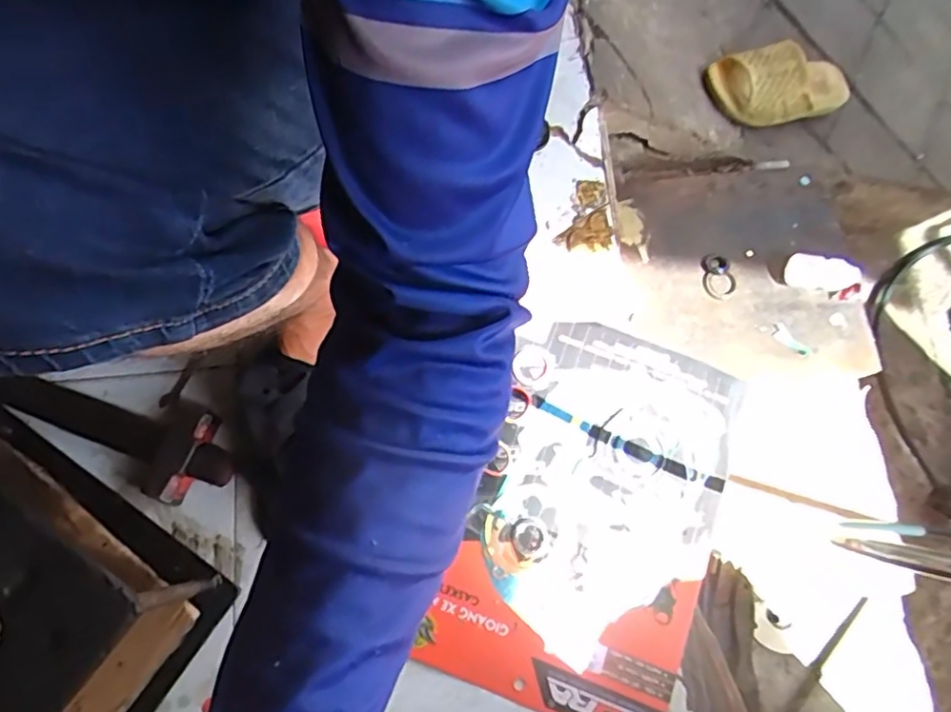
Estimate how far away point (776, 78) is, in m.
0.902
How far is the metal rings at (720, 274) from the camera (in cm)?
77.6
